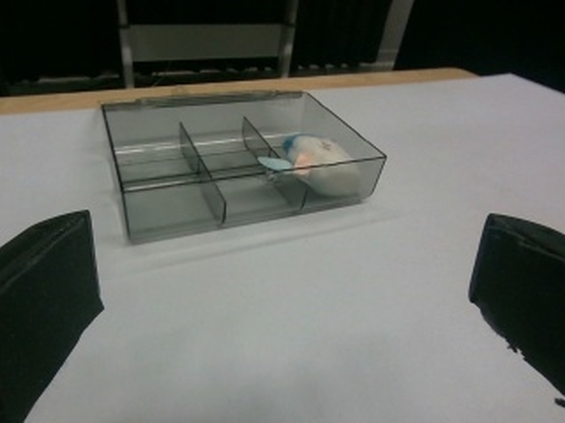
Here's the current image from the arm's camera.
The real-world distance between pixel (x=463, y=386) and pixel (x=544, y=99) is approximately 54.7cm.
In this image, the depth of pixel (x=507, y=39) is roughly 120.5cm.
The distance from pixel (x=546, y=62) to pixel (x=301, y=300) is 118.6cm.
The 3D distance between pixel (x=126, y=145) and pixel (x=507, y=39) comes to 128.2cm.
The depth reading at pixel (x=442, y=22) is 153.8cm.
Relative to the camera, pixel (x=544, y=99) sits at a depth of 58.7cm.
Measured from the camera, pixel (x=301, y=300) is 22.1cm away.
